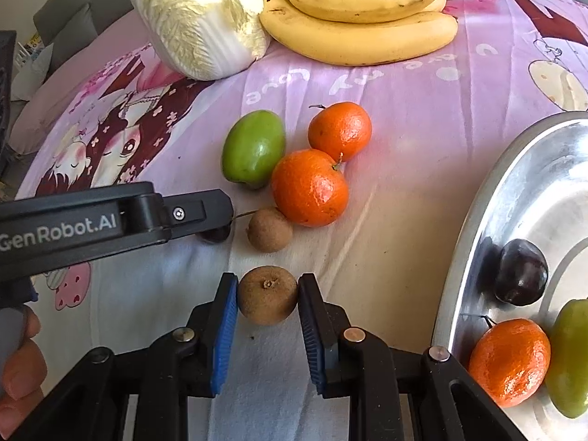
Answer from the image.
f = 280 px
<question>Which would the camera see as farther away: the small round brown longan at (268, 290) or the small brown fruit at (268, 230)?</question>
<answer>The small brown fruit is the farther one.</answer>
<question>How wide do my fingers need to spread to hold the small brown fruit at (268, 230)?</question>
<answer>Roughly 23 mm.</answer>
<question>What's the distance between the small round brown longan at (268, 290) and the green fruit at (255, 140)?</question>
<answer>About 87 mm, straight-line.</answer>
